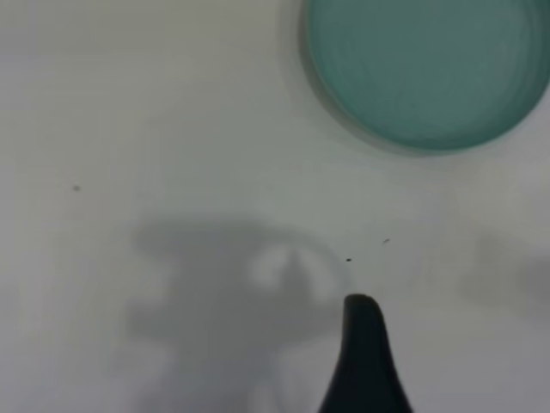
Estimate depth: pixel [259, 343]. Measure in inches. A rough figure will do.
The camera is 16 in from pixel [259, 343].

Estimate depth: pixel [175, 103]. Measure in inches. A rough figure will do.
The camera is 16 in from pixel [175, 103].

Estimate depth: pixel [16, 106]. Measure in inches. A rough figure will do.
The camera is 16 in from pixel [16, 106].

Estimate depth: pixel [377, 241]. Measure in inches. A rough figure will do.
The camera is 16 in from pixel [377, 241].

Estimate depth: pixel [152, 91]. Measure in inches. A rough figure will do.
The camera is 16 in from pixel [152, 91].

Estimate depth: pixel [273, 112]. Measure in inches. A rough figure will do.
The camera is 17 in from pixel [273, 112].

